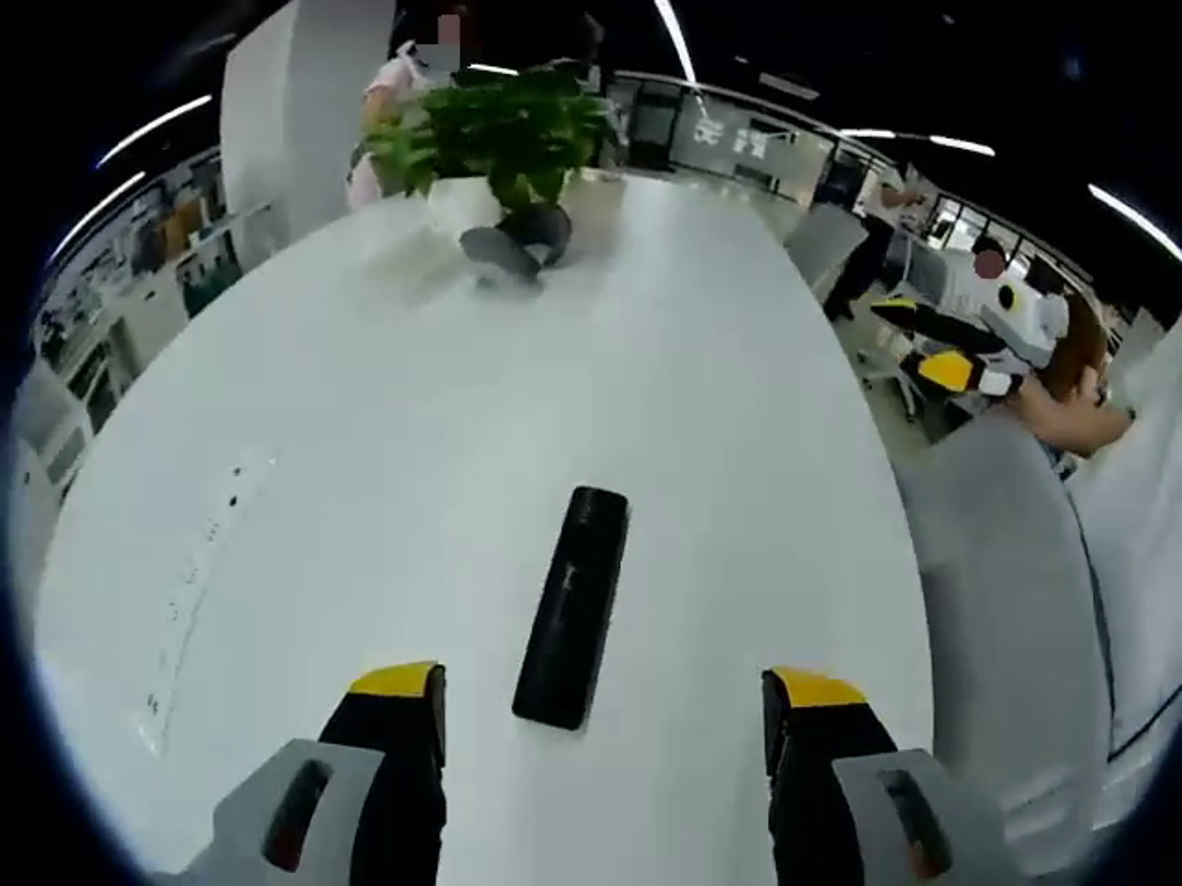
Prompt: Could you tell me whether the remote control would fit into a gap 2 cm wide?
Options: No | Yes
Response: No

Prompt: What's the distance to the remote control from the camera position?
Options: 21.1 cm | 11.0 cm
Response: 21.1 cm

